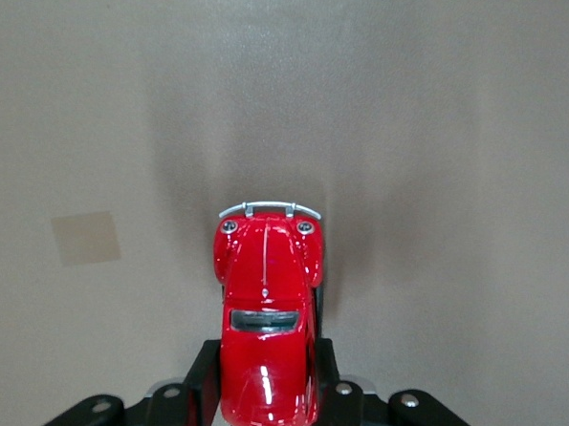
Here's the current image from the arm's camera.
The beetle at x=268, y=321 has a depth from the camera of 0.13 m.
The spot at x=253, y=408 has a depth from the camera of 0.13 m.
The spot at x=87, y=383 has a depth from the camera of 0.18 m.
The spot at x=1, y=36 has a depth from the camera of 0.16 m.
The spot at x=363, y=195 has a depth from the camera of 0.16 m.
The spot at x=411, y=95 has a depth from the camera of 0.15 m.
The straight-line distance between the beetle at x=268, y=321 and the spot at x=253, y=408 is 0.03 m.
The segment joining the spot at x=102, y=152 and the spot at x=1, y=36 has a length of 0.06 m.
